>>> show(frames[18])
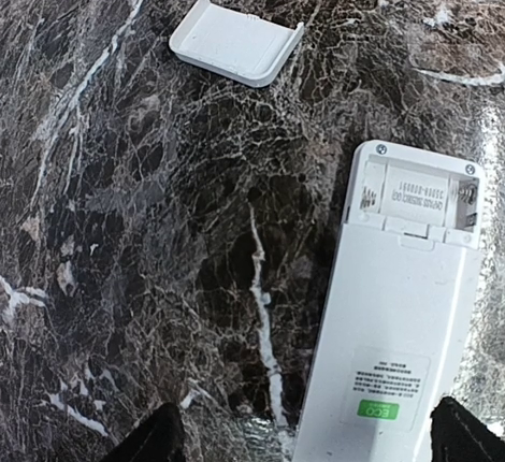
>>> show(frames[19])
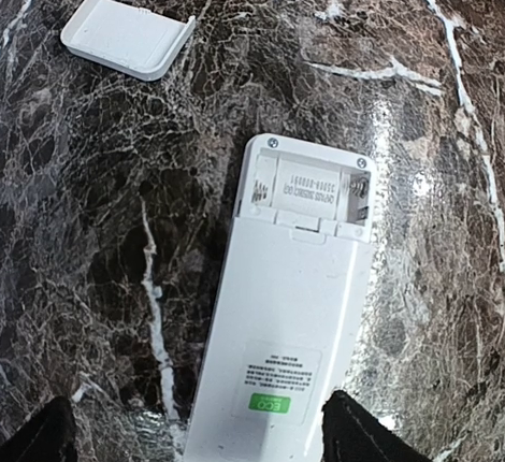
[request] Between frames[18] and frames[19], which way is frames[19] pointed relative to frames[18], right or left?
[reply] Right.
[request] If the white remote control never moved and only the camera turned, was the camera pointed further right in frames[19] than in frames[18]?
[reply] Yes.
